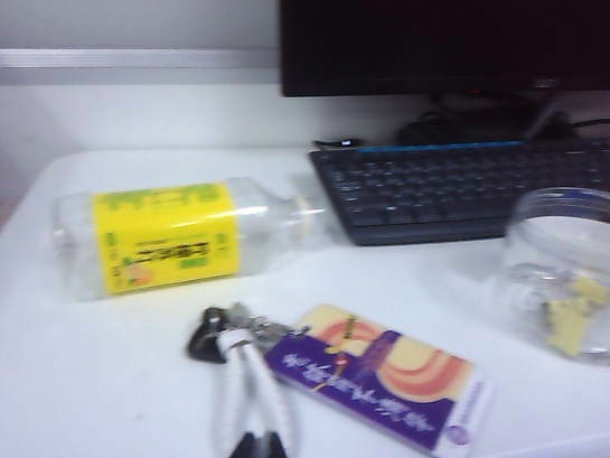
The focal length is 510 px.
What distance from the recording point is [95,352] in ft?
0.921

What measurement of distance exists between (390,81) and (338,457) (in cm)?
38.1

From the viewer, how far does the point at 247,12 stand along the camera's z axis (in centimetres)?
55.0

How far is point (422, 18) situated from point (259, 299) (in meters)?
0.317

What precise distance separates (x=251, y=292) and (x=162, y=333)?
0.212 ft

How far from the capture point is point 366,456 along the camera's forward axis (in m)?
0.225

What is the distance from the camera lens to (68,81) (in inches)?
21.26

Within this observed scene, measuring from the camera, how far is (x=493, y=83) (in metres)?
0.522

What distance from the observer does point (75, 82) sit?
54.1 cm

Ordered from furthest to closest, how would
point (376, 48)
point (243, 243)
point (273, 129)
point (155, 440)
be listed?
point (273, 129) → point (376, 48) → point (243, 243) → point (155, 440)

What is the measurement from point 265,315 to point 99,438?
11.6 centimetres

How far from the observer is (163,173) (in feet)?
1.706

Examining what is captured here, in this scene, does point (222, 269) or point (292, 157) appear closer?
point (222, 269)

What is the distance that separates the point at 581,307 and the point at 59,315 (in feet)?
0.989

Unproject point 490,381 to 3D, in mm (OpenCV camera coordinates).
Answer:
(98, 80, 265)

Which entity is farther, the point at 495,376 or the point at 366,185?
the point at 366,185

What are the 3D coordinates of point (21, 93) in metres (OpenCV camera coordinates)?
(-0.293, -0.140, 0.538)

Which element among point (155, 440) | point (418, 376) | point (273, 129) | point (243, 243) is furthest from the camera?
point (273, 129)

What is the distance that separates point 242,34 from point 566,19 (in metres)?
0.329

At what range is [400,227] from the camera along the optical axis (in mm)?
394

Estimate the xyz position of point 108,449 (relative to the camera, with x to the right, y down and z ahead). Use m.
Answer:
(-0.087, 0.098, 0.225)

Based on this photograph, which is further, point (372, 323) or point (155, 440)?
point (372, 323)

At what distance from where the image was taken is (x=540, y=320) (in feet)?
1.023
